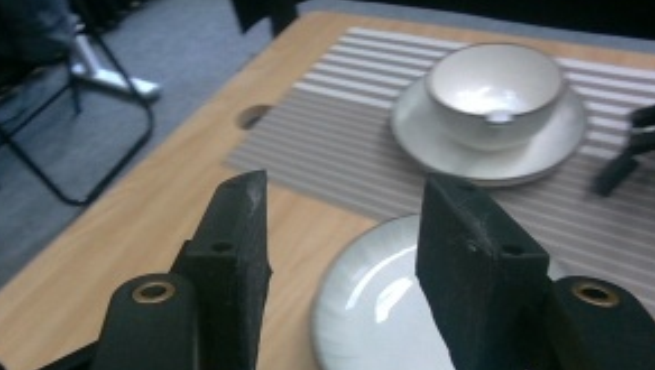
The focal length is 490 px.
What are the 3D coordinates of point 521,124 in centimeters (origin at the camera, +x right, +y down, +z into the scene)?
(16.0, -5.0, 41.3)

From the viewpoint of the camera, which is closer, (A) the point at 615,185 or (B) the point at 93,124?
(A) the point at 615,185

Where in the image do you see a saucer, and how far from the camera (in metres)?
[420,137], 0.494 metres

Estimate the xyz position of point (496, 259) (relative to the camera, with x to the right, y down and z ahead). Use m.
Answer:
(0.025, 0.011, 0.074)

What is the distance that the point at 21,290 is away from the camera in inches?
17.68

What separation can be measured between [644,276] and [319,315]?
24.3 centimetres

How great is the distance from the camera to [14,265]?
1.31 meters

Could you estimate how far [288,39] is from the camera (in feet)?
2.30

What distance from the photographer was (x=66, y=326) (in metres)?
0.41

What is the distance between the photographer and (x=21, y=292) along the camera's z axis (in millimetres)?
448

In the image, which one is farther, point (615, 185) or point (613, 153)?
point (613, 153)

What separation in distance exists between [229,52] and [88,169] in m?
0.72

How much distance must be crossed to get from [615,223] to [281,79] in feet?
1.33

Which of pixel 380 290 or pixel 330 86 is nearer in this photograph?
pixel 380 290

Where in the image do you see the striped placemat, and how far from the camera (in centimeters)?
(342, 140), 53.1 centimeters

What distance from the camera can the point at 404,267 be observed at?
1.277 ft

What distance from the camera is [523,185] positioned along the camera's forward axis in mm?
449

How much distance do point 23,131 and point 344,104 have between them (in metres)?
1.66

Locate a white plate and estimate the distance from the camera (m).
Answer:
[386, 333], 0.356 m

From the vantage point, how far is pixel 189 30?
83.02 inches
